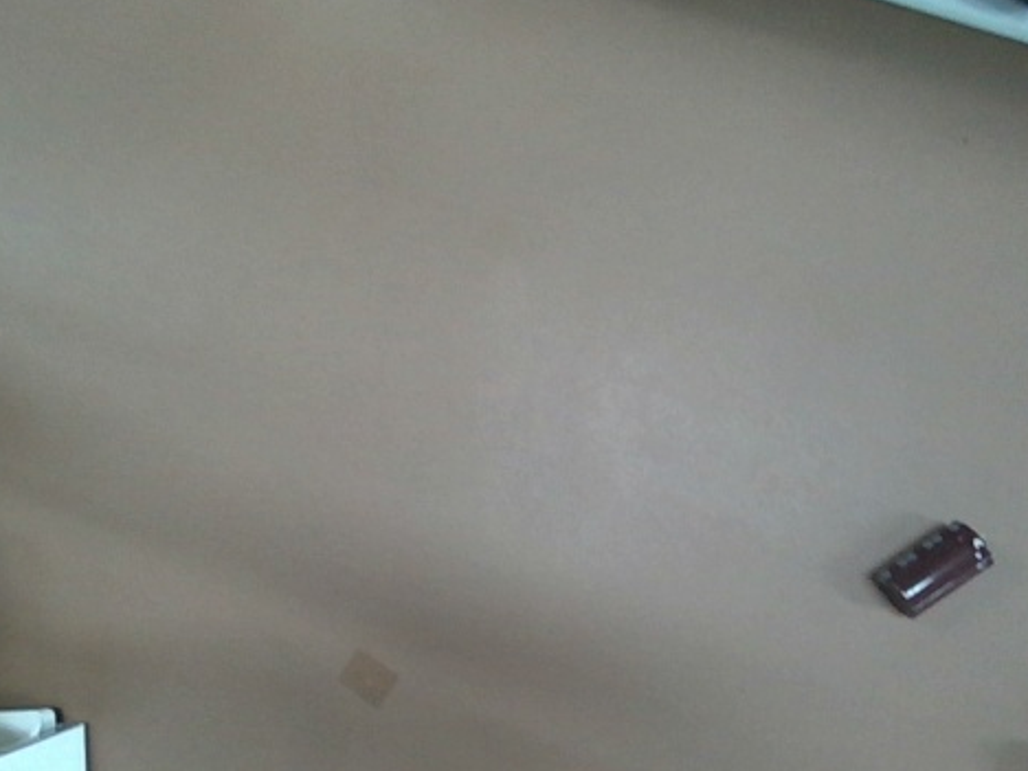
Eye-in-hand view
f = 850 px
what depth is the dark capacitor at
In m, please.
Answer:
The camera's distance to the dark capacitor comes out to 0.442 m.
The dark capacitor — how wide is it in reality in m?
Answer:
The true width of the dark capacitor is 0.031 m.
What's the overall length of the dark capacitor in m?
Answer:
The estimate for the length of the dark capacitor is 0.054 m.
